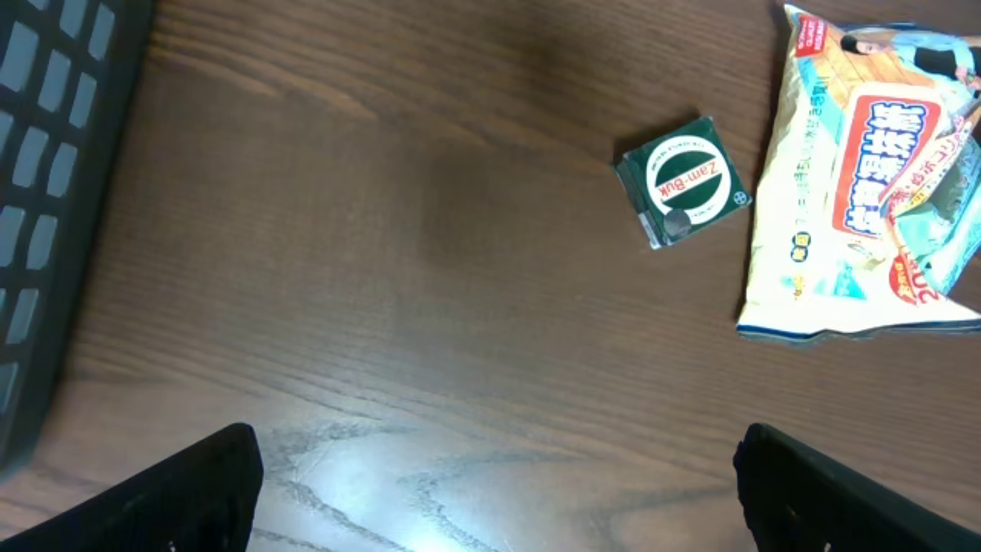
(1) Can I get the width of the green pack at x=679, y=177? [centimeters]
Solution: My estimate is 7 cm.
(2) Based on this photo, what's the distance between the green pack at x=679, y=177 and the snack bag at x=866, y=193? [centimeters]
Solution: It comes to 11 cm.
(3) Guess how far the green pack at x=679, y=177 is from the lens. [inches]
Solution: 12 in, roughly.
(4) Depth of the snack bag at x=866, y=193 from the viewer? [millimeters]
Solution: Looks like 293 mm.
